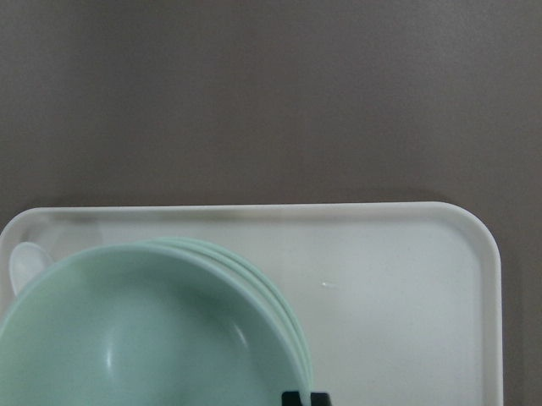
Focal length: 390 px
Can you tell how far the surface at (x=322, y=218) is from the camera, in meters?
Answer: 0.231 m.
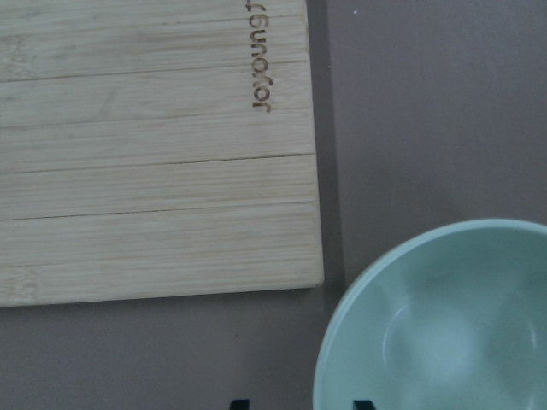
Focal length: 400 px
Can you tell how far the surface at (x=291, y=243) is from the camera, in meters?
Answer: 0.190 m.
